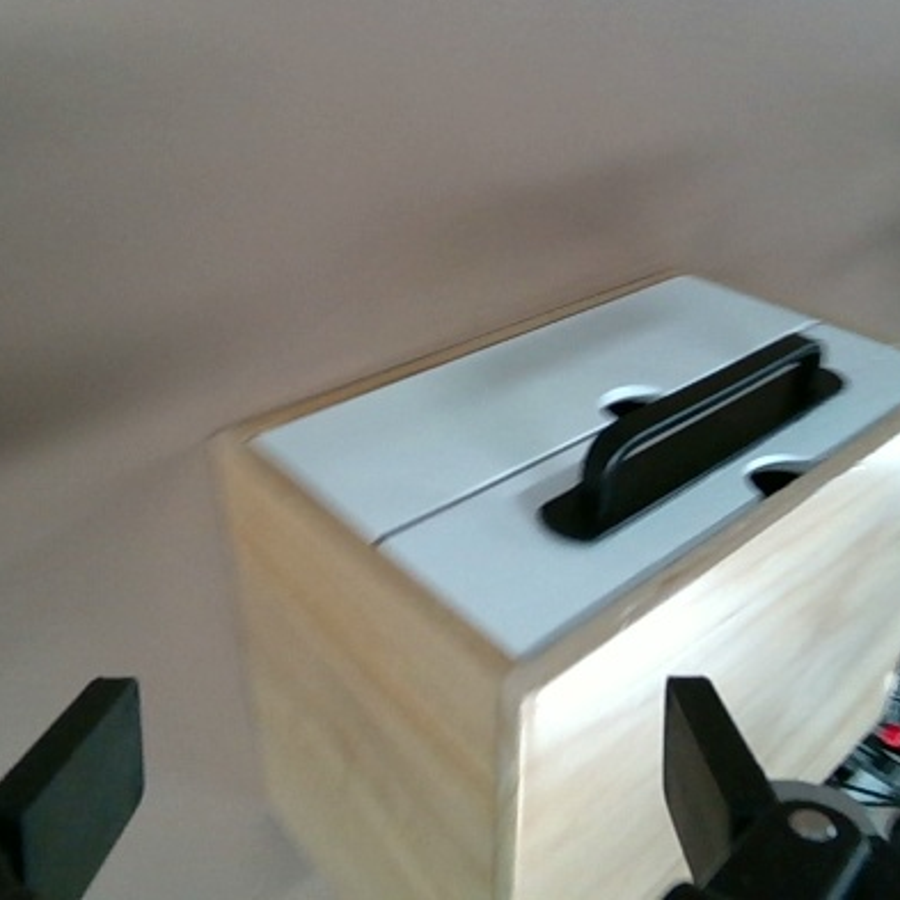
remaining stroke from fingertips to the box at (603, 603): 14.8 centimetres
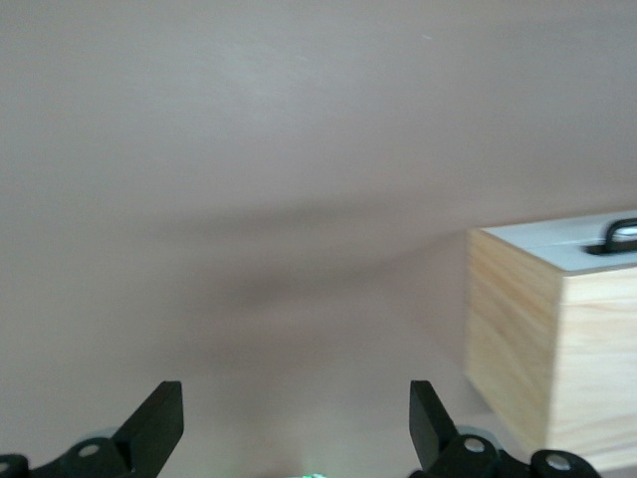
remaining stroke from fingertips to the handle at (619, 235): 26.4 centimetres
